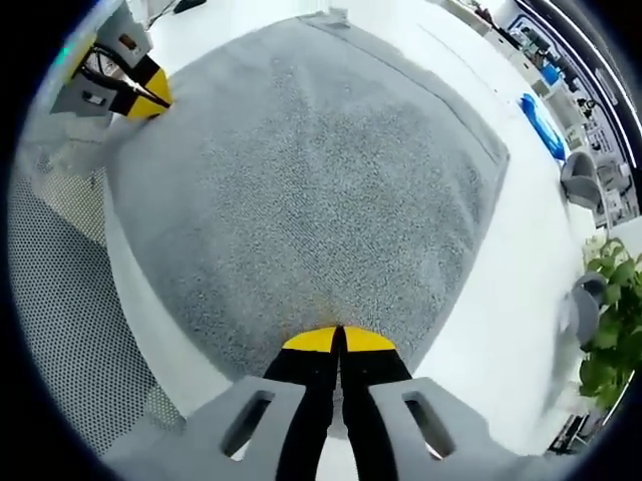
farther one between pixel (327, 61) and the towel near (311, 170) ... pixel (327, 61)
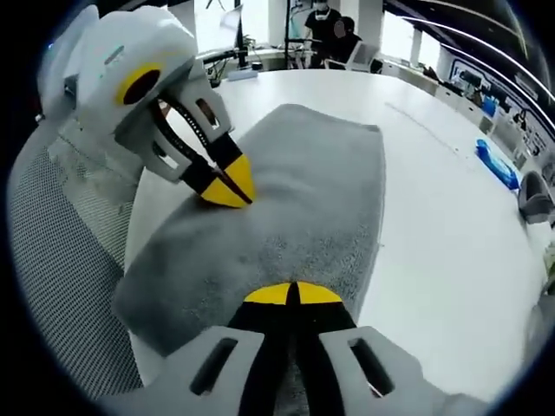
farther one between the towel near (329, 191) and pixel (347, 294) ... towel near (329, 191)
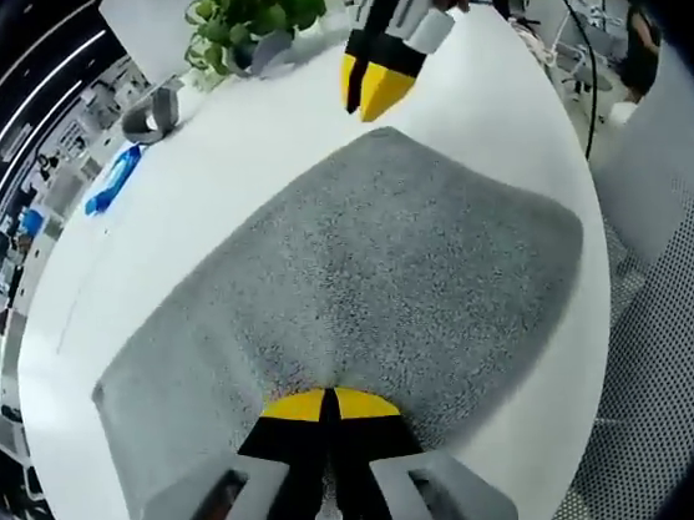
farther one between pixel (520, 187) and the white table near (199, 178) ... white table near (199, 178)
